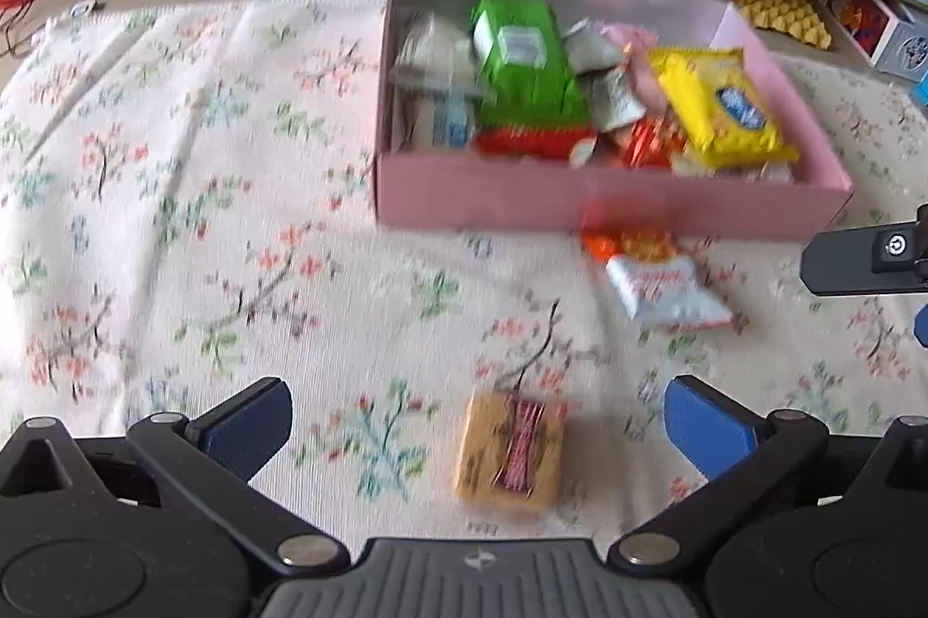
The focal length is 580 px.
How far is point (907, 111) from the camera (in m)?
0.419
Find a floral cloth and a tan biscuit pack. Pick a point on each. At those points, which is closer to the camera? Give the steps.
Floral cloth: pixel (133, 224), depth ~ 24.7 cm
Tan biscuit pack: pixel (512, 453), depth ~ 18.5 cm
Depths: 18.5 < 24.7
Closer to the camera: tan biscuit pack
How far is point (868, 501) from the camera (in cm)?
6.1
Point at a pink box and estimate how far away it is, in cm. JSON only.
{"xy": [599, 193], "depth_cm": 25.1}
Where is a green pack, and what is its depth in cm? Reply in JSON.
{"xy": [526, 61], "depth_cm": 27.9}
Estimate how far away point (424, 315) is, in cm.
23.7
